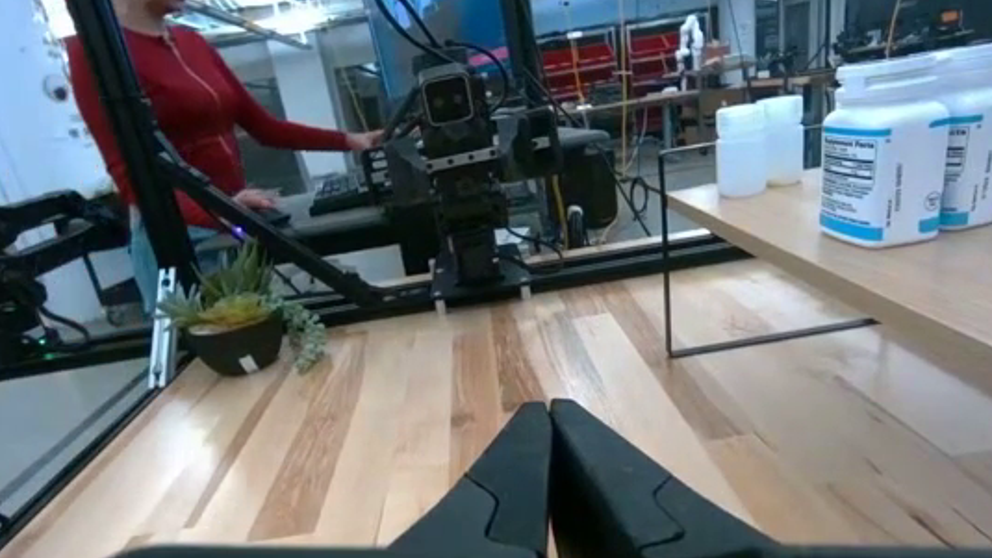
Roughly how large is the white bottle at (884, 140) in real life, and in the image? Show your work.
True span ~ 8.7 cm
Endpoints: (881, 245), (888, 60)
Apparent span = sqrt((888 - 881)**2 + (245 - 60)**2) = 185 px
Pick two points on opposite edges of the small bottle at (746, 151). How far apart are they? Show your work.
True span ~ 3.4 cm
Endpoints: (716, 151), (766, 151)
Apparent span = 766 - 716 = 50 px
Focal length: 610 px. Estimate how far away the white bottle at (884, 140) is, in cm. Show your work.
Distance from the camera = focal length * true span / apparent span = 610 * 8.7 / 185 = 28.7 cm
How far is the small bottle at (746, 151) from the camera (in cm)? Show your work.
Distance from the camera = focal length * true span / apparent span = 610 * 3.4 / 50 = 41.5 cm
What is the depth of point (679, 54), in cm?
331.7
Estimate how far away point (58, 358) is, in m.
0.792
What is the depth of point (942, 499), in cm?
33.1
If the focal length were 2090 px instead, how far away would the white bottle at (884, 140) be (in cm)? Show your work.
Distance from the camera = focal length * true span / apparent span = 2090 * 8.7 / 185 = 98.3 cm
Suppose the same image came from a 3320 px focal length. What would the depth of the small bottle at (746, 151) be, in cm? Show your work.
Distance from the camera = focal length * true span / apparent span = 3320 * 3.4 / 50 = 225.8 cm
